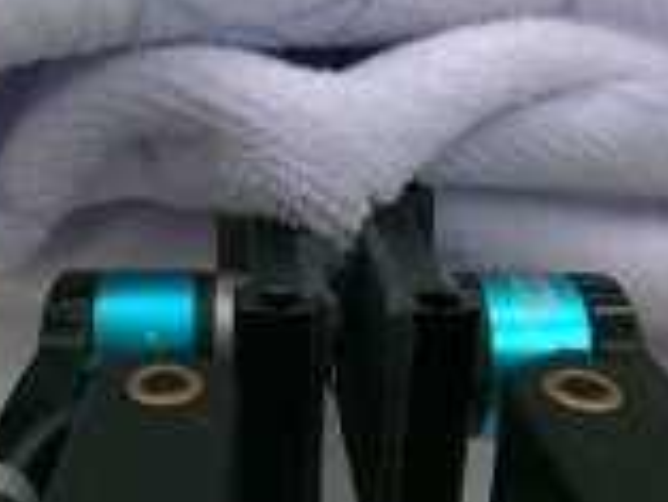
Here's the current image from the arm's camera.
Where along the depth axis is the spot at x=257, y=142, counting from the camera?
Answer:
about 90 mm
distance camera the spot at x=572, y=10
Answer:
about 102 mm
Let me know the depth of the spot at x=465, y=214.
Answer:
about 105 mm
How far off is the spot at x=563, y=95 from the spot at x=474, y=2?
Answer:
about 14 mm
Give the 3D distance separating the spot at x=257, y=142 and the spot at x=368, y=419.
Answer:
about 28 mm
